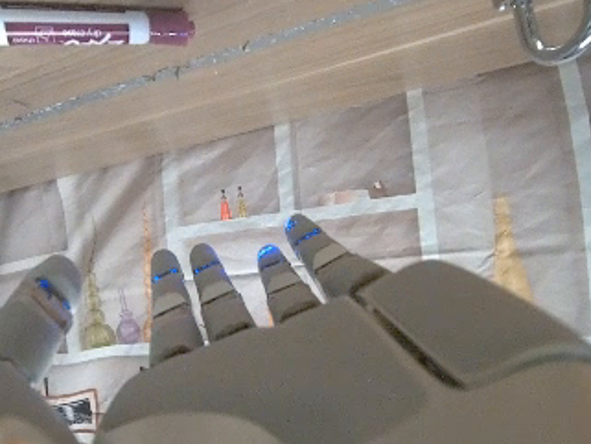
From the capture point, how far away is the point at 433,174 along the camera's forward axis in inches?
20.87

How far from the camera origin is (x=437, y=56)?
0.424 meters

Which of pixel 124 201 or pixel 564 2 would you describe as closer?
pixel 564 2

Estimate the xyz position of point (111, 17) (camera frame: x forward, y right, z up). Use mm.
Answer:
(209, -100, 101)

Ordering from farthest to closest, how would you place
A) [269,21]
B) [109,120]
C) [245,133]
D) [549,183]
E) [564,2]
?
[245,133] > [549,183] > [109,120] > [564,2] > [269,21]

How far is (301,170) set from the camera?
22.06 inches

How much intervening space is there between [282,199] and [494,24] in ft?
0.957

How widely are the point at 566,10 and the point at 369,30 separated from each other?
0.559ft

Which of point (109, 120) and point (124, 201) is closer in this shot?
point (109, 120)

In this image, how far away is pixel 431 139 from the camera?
53.2cm

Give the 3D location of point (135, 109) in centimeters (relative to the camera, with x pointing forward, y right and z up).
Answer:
(38.7, -16.0, 10.2)

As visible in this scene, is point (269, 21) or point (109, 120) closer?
point (269, 21)

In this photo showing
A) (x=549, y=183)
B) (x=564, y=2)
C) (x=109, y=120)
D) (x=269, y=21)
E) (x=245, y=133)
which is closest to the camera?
(x=269, y=21)

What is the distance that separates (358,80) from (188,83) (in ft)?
0.613

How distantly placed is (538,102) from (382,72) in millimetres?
192

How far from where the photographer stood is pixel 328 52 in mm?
349

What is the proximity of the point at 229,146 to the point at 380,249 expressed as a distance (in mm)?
240

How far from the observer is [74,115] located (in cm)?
36.6

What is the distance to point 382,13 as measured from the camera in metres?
0.302

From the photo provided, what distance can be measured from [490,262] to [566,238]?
75 mm

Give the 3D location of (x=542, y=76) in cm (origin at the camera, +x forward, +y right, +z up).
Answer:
(51.1, 26.6, 14.8)

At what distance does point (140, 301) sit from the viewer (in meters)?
0.613

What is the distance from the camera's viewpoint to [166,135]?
0.511 m
